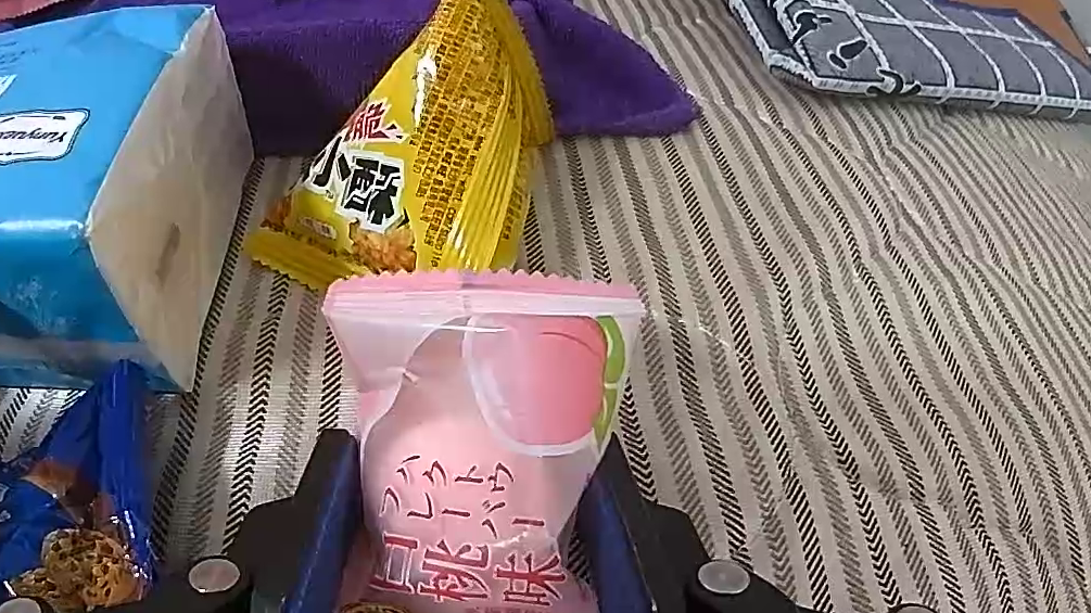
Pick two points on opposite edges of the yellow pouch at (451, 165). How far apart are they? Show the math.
Real size ≈ 4.4 cm
Opposite edges: (366, 101), (523, 220)
Size in the image = √((523 − 366)² + (220 − 101)²) = 197 px
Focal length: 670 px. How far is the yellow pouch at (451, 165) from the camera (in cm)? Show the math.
Depth = focal length × real size / size in the image = 670 × 4.4 / 197 = 15.0 cm
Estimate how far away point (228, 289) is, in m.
0.158
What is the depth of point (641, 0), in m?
0.278
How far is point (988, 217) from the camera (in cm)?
18.2
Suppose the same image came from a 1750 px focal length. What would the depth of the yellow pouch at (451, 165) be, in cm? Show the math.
Depth = focal length × real size / size in the image = 1750 × 4.4 / 197 = 39.1 cm
